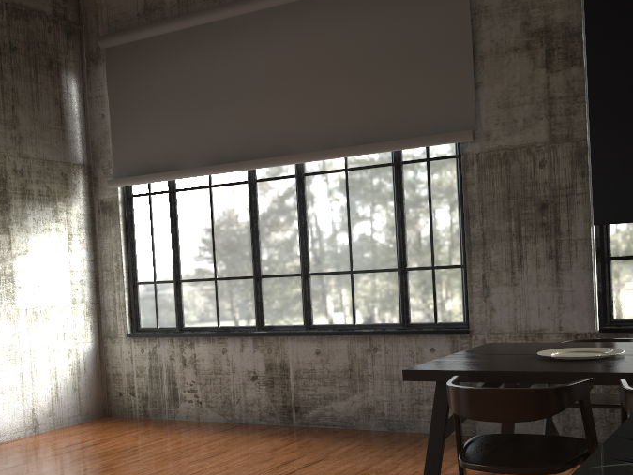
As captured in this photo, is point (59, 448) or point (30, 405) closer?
point (59, 448)

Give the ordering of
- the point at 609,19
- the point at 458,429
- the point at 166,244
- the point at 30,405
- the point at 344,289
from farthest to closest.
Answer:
the point at 166,244 → the point at 30,405 → the point at 344,289 → the point at 609,19 → the point at 458,429

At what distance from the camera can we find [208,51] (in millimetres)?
9182

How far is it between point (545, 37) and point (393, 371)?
3.38 m

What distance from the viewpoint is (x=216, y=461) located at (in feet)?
23.6

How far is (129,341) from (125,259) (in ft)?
3.19

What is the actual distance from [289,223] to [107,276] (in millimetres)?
2592

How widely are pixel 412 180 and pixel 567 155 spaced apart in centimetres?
153

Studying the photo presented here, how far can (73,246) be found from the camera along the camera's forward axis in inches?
385

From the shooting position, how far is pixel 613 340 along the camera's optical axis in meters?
6.25

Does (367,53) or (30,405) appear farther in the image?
(30,405)

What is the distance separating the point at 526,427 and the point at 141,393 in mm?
4605

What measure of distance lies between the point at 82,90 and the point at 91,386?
3.54 m

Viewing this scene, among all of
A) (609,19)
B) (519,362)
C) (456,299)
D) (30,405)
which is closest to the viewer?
(519,362)

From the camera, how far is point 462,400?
4205mm

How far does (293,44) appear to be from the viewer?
28.3ft

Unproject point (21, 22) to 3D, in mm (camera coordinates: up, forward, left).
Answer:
(2353, 9389, 3251)

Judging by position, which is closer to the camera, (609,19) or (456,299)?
(609,19)

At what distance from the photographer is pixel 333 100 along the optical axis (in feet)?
27.6

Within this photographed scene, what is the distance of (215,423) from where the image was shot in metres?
9.06

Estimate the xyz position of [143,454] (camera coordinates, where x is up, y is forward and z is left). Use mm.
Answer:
(-2026, 7636, 1609)

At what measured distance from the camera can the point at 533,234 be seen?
292 inches

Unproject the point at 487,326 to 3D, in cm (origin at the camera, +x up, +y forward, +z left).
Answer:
(-82, 761, -157)
